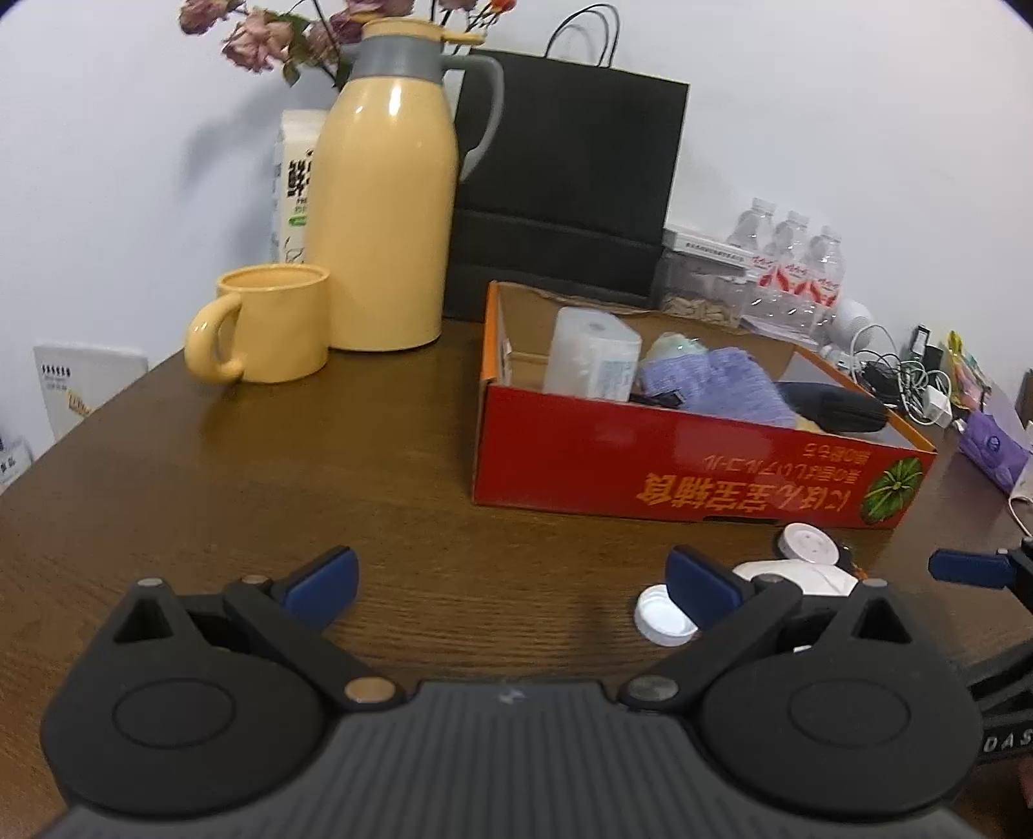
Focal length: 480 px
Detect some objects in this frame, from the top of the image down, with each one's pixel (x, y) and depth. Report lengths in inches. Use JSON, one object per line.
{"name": "white plastic container", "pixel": [300, 130], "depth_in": 15.7}
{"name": "yellow thermos jug", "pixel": [382, 186], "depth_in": 14.0}
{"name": "clear plastic bottle", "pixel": [753, 232], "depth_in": 22.6}
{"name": "clear plastic bottle", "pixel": [824, 262], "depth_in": 22.7}
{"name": "clear plastic bottle", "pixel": [782, 310], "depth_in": 23.5}
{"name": "yellow mug", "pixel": [266, 323], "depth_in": 12.6}
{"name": "white plastic container", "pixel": [593, 354], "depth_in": 10.9}
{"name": "purple cloth", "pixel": [724, 383], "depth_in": 12.9}
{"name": "red cardboard box", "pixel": [536, 450], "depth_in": 9.3}
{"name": "white round cap", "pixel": [804, 542], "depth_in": 9.8}
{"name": "white round cap", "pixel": [656, 617], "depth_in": 7.4}

